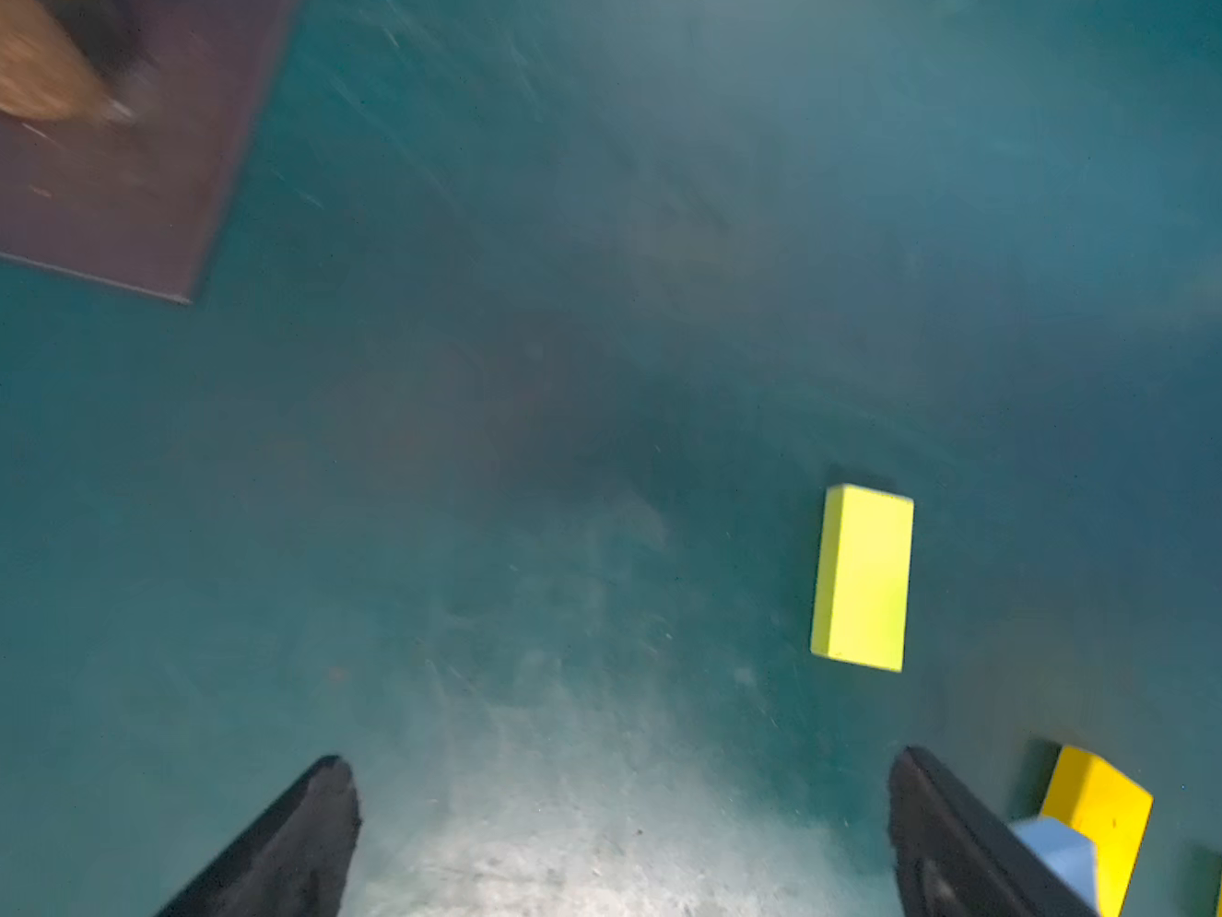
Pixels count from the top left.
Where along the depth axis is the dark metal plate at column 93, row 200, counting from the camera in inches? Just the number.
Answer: 8.4
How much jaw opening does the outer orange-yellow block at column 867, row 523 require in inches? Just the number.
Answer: 1.3
